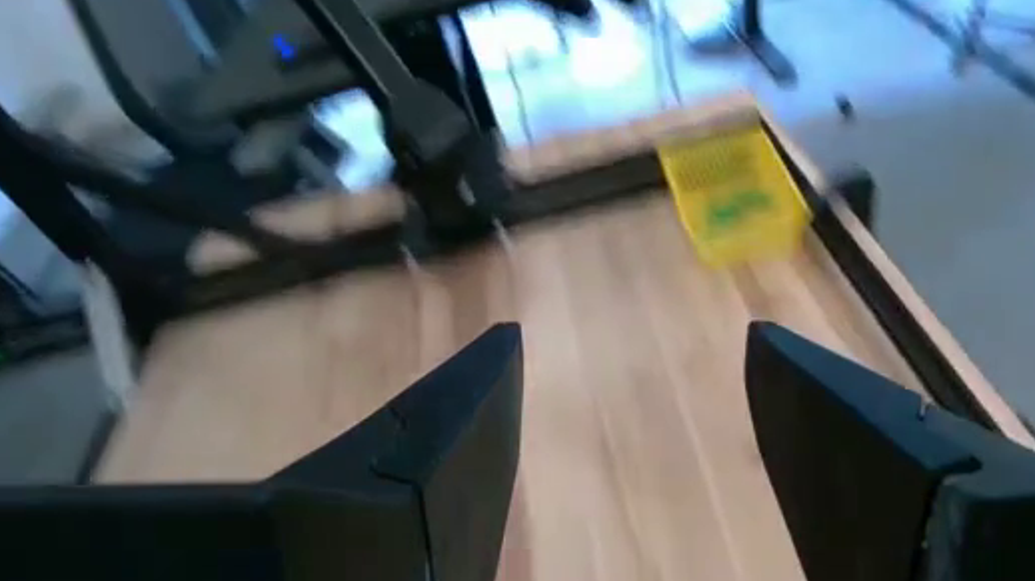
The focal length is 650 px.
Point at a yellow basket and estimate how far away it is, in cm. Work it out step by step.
Location: (736, 194)
Edges: (680, 213), (789, 176)
Size in the image = sqrt((789 - 680)**2 + (213 - 176)**2) = 115 px
True size ~ 11.7 cm
Depth = focal length * true size / size in the image = 650 * 11.7 / 115 = 66.1 cm
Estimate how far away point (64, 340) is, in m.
0.75
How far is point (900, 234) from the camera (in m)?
1.75
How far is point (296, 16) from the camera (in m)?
1.26
